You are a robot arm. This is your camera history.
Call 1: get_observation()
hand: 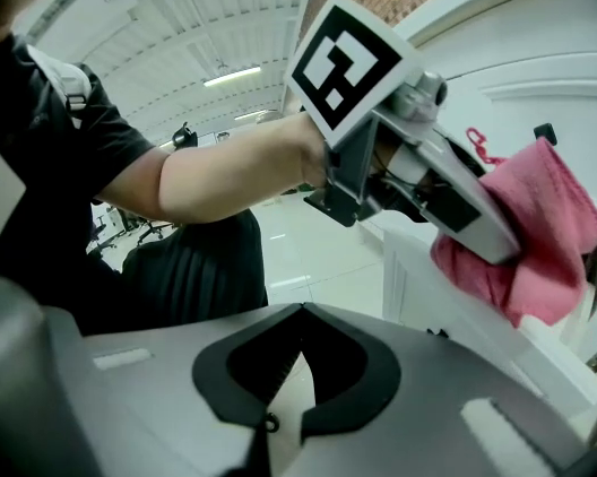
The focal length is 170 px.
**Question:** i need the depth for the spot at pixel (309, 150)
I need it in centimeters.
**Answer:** The spot at pixel (309, 150) appears at a camera distance of 12.8 cm.

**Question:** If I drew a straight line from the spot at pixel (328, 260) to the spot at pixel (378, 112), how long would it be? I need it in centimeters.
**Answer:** The 3D distance between the spot at pixel (328, 260) and the spot at pixel (378, 112) comes to 89.8 cm.

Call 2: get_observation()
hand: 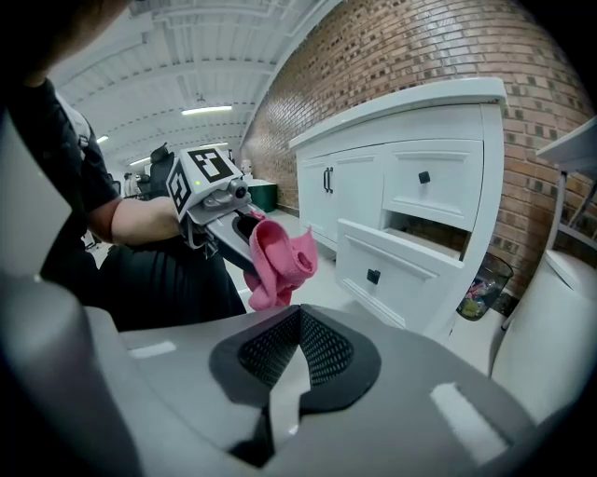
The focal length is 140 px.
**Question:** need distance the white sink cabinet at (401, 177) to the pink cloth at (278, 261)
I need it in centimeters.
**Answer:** The direct distance between the white sink cabinet at (401, 177) and the pink cloth at (278, 261) works out to 45.6 cm.

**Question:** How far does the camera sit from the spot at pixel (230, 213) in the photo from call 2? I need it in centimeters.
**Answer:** As far as I can tell, the spot at pixel (230, 213) in the photo from call 2 is 17.9 cm from the camera.

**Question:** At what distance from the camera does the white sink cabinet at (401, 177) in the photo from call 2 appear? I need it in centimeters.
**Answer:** The camera depth at the white sink cabinet at (401, 177) in the photo from call 2 is 36.3 cm.

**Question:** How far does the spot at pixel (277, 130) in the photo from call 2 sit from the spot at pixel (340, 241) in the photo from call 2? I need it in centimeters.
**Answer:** From the spot at pixel (340, 241) in the photo from call 2 to the spot at pixel (277, 130) in the photo from call 2 it is 257.5 cm.

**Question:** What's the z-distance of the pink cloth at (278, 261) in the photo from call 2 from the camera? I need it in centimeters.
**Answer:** The pink cloth at (278, 261) in the photo from call 2 lies at roughly 13.7 cm from the camera.

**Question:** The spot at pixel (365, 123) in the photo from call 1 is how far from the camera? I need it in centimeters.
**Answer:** As far as I can tell, the spot at pixel (365, 123) in the photo from call 1 is 8.7 cm from the camera.

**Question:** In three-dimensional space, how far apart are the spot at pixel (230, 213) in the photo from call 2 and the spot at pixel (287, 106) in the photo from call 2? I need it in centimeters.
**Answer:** The vector from the spot at pixel (230, 213) in the photo from call 2 to the spot at pixel (287, 106) in the photo from call 2 has a length of 241.5 cm.

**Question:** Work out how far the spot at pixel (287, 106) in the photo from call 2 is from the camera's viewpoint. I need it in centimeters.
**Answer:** The distance from the camera to the spot at pixel (287, 106) in the photo from call 2 is 164.3 cm.

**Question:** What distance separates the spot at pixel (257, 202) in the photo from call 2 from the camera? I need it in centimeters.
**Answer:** The image puts the spot at pixel (257, 202) in the photo from call 2 at a depth of 253.3 cm.

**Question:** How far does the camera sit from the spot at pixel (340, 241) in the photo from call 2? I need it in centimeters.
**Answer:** The depth of the spot at pixel (340, 241) in the photo from call 2 is 38.6 cm.

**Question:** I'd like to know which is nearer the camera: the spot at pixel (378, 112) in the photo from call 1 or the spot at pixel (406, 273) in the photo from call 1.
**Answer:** Of the spot at pixel (378, 112) in the photo from call 1 and the spot at pixel (406, 273) in the photo from call 1, the shallower in depth is the spot at pixel (378, 112) in the photo from call 1.

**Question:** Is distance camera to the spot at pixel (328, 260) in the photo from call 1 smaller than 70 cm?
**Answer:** No.

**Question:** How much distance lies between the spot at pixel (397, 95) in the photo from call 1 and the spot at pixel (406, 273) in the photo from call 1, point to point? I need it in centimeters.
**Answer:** The 3D distance between the spot at pixel (397, 95) in the photo from call 1 and the spot at pixel (406, 273) in the photo from call 1 comes to 21.1 cm.

